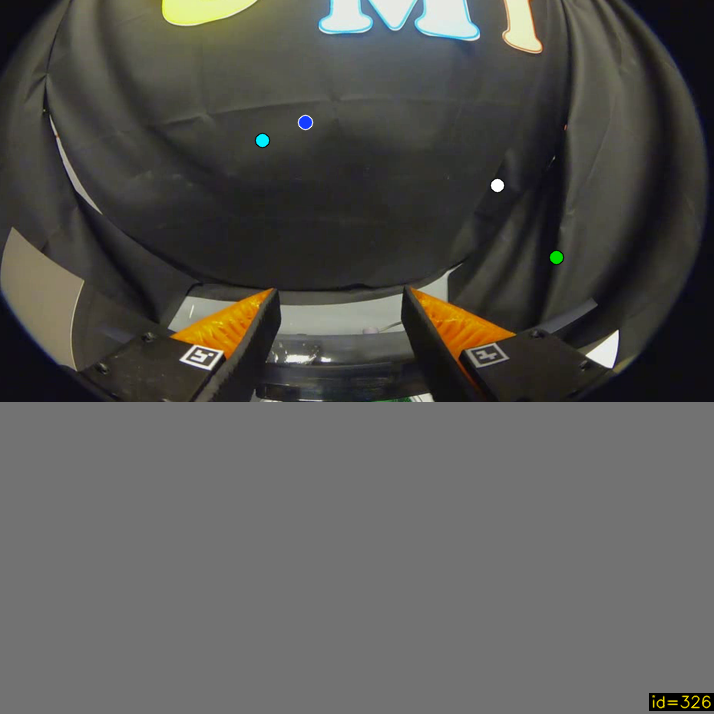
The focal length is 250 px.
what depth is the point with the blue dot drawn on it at 556 mm.
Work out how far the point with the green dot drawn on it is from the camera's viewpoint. 563 mm.
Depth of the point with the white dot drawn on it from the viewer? 785 mm.
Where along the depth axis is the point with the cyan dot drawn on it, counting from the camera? 572 mm.
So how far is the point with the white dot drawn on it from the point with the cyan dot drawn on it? 763 mm.
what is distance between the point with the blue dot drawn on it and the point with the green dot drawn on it 830 mm.
